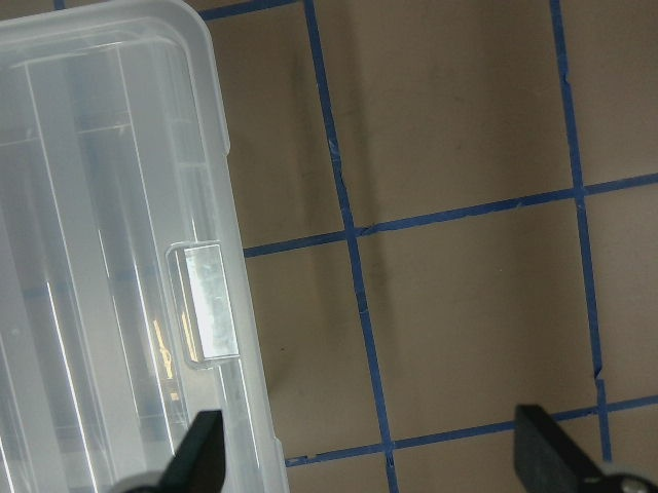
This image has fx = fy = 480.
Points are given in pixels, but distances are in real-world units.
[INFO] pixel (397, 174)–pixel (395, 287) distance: 11.7 cm
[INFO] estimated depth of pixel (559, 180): 48.5 cm
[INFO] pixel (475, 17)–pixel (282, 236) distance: 28.7 cm
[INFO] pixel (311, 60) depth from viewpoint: 46.9 cm
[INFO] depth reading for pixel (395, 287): 50.1 cm
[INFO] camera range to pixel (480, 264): 49.8 cm
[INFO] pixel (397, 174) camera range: 48.5 cm
